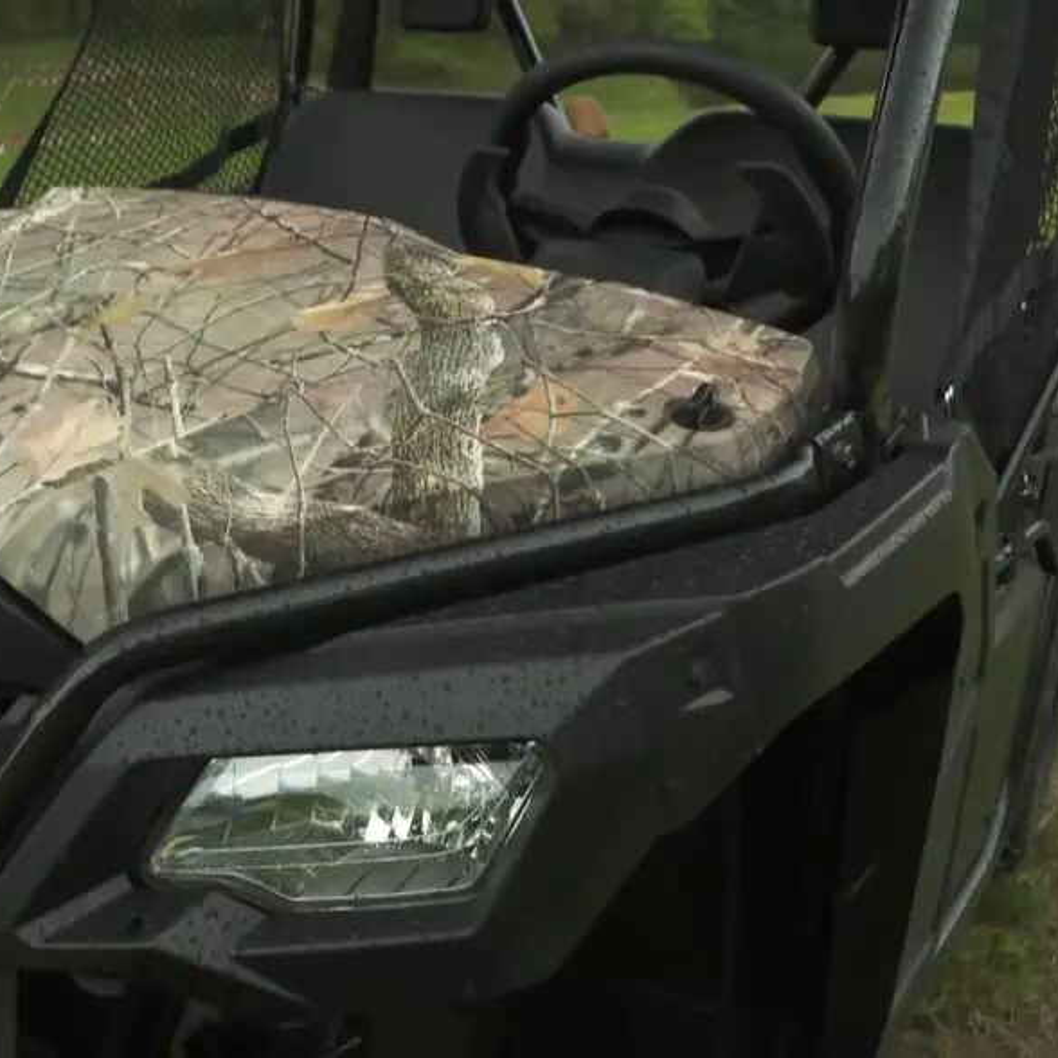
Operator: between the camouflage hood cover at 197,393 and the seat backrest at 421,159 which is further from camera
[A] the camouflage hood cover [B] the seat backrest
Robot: B
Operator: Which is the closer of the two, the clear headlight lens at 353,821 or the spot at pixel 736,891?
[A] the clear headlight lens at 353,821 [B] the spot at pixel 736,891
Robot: A
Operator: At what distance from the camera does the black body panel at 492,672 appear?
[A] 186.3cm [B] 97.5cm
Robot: A
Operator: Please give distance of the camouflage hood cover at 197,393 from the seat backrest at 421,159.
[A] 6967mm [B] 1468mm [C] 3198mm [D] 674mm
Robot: B
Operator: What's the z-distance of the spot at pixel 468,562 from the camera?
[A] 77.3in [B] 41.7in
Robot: A
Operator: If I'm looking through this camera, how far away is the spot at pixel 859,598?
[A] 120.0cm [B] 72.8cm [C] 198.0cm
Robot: C
